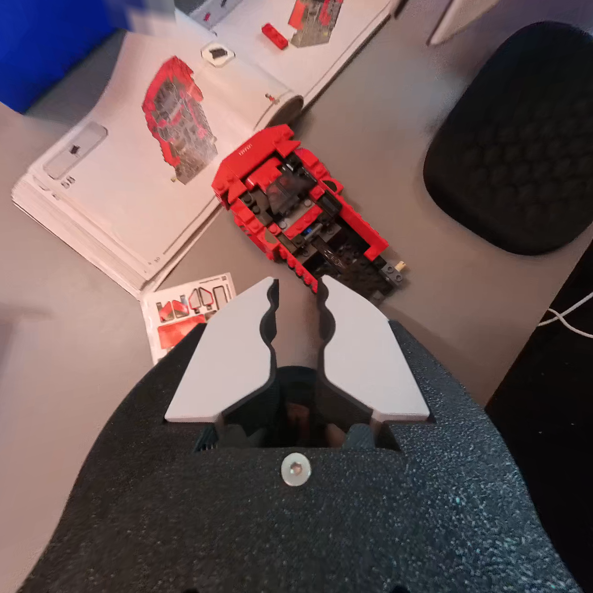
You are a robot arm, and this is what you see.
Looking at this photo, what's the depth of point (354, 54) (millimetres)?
207 millimetres
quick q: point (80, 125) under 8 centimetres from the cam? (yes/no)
no
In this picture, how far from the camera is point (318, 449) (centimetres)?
5.3 centimetres
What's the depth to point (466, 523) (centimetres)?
4.3 centimetres
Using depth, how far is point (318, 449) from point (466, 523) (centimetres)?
2.7 centimetres
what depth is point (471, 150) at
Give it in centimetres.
17.8 centimetres
